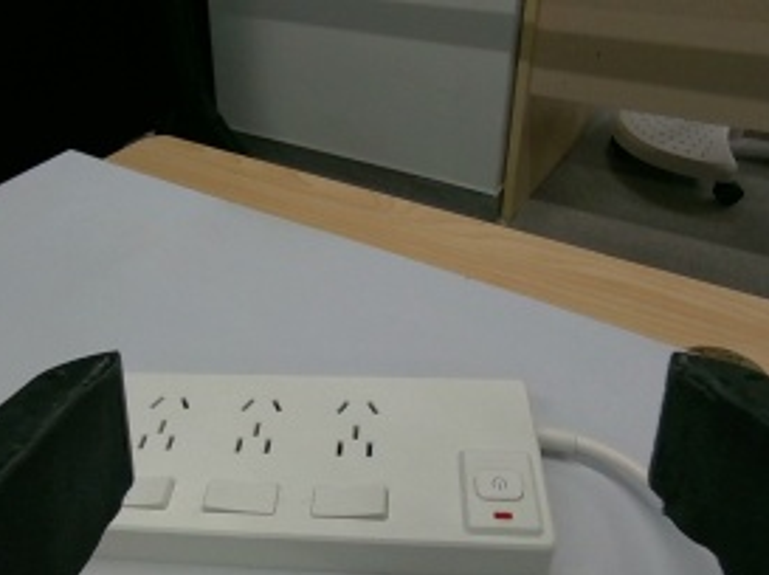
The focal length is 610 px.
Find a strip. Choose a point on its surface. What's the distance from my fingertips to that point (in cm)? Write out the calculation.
Where the fingertips would meet: pixel (382, 373), depth ≈ 11.2 cm
Strip: pixel (330, 472), depth ≈ 25.2 cm
Ahead = object depth − fingertip depth = 25.2 − 11.2 = 14.0 cm
Right of the fingertips ≈ -1.0 cm
Down from the fingertips ≈ 4.9 cm
Straight-line distance = √(ahead² + right² + down²) = √(14.0² + (-1.0)² + 4.9²) = 14.9 cm
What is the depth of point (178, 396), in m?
0.289
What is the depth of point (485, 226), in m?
0.463
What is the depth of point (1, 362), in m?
0.355
